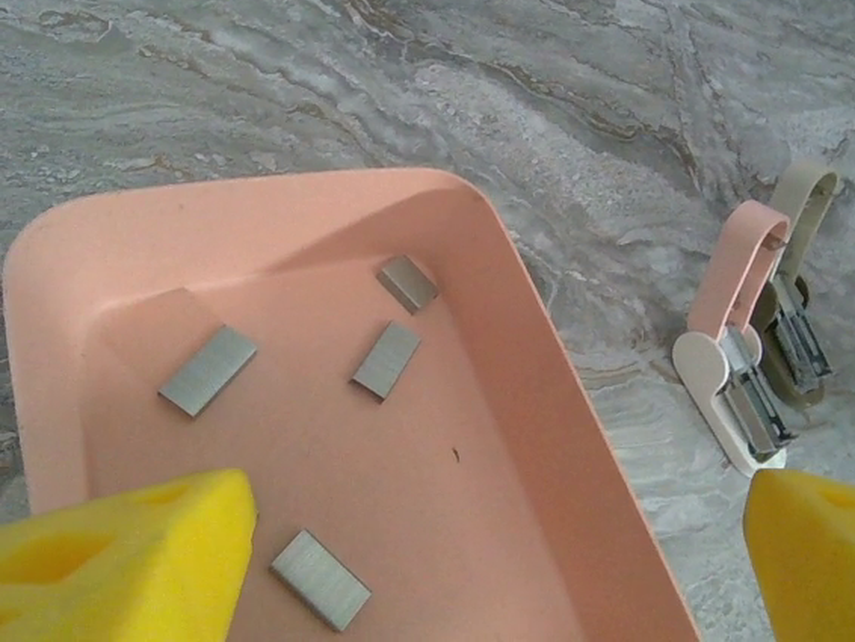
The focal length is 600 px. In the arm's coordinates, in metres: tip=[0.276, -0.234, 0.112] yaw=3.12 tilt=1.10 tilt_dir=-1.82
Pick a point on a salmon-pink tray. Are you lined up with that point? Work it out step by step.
Salmon-pink tray: at (514, 257)
Going straight down, the gripper lands at: (362, 578)
Error right in the image ≈ 0.028 m
Error up in the image ≈ 0.090 m
Image right, in the arm's axes = (cos(yaw), sin(yaw)) = (cos(3.12), sin(3.12)) = (-1.000, 0.022)
Image up, in the arm's axes = (-sin(yaw), cos(yaw)) = (-0.022, -1.000)
Move = error right × image right + error up × image up = 0.028 × (-1.000, 0.022) + 0.090 × (-0.022, -1.000) = (-0.030, -0.089) m
New position = tip + move = (0.276, -0.234) + (-0.030, -0.089) = (0.246, -0.323) m
Length of the move = √((-0.030)² + (-0.089)²) = 0.094 m
Lined up (within 0.02 m)? 0.094 ≥ 0.02, so no
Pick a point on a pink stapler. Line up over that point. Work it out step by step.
Pink stapler: at (736, 302)
Going straight down, the gripper lands at: (362, 578)
Error right in the image ≈ 0.136 m
Error up in the image ≈ 0.108 m
Image right, in the arm's axes = (cos(yaw), sin(yaw)) = (cos(3.12), sin(3.12)) = (-1.000, 0.022)
Image up, in the arm's axes = (-sin(yaw), cos(yaw)) = (-0.022, -1.000)
Move = error right × image right + error up × image up = 0.136 × (-1.000, 0.022) + 0.108 × (-0.022, -1.000) = (-0.138, -0.105) m
New position = tip + move = (0.276, -0.234) + (-0.138, -0.105) = (0.138, -0.339) m
Length of the move = √((-0.138)² + (-0.105)²) = 0.173 m
Lined up to begin with (within 0.02 m)? 0.173 ≥ 0.02, so no
